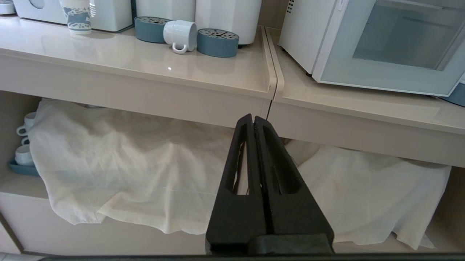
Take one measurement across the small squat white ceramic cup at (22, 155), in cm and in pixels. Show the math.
True span ≈ 6.7 cm
Edge pixels: (20, 146), (25, 165)
Apparent span = √((25 − 20)² + (165 − 146)²) = 20 px
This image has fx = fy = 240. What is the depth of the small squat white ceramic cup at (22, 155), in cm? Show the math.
Depth = focal length × true span ÷ apparent span = 240 × 6.7 ÷ 20 = 80.4 cm
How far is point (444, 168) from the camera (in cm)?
70.1
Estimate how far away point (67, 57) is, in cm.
49.5
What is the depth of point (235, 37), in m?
0.670
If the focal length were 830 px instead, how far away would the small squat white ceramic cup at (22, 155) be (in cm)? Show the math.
Depth = focal length × true span ÷ apparent span = 830 × 6.7 ÷ 20 = 278.1 cm
